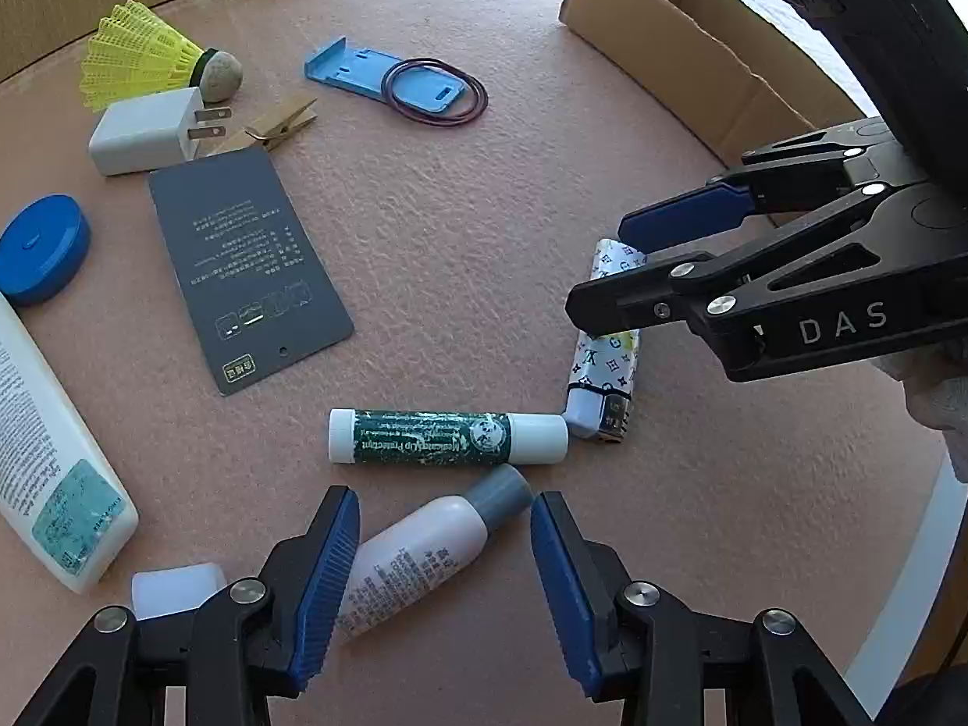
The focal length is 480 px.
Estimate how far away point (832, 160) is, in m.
0.108
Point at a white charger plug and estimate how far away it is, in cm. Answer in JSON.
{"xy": [147, 142], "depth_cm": 15.2}
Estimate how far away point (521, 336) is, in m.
0.165
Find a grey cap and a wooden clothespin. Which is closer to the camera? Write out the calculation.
Grey cap: at (500, 498), depth ≈ 12.9 cm
Wooden clothespin: at (283, 124), depth ≈ 17.5 cm
Compare the depths: 12.9 < 17.5
Closer to the camera: grey cap
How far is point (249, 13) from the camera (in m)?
0.226
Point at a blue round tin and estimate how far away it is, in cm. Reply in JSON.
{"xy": [41, 247], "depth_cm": 13.4}
